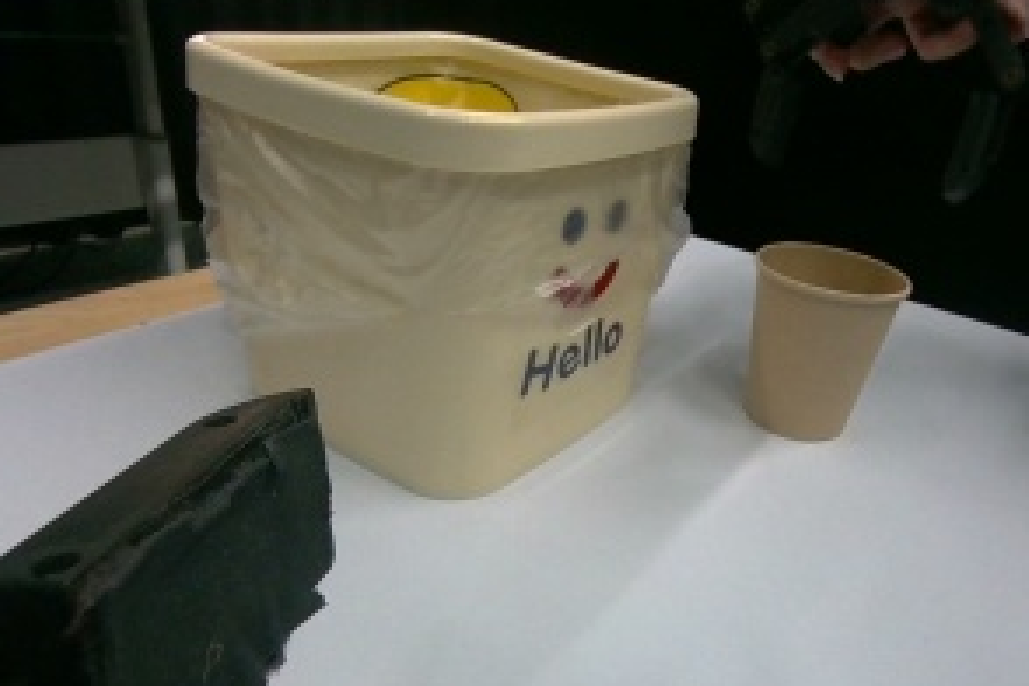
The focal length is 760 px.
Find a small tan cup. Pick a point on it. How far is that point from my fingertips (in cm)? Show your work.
Where the fingertips would meet: pixel (695, 446), depth: about 11.4 cm
Small tan cup: pixel (827, 299), depth: about 33.3 cm
Ahead = object depth - fingertip depth = 33.3 - 11.4 = 21.9 cm
Right of the fingertips: about 7.7 cm
Down from the fingertips: about -5.0 cm
Total distance = sqrt(ahead^2 + right^2 + down^2) = sqrt(21.9^2 + 7.7^2 + (-5.0)^2) = 23.7 cm
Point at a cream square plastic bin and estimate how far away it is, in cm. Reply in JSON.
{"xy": [442, 176], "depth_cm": 23.7}
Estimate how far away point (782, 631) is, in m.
0.26
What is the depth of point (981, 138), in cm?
29.6
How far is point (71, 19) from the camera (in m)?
1.34
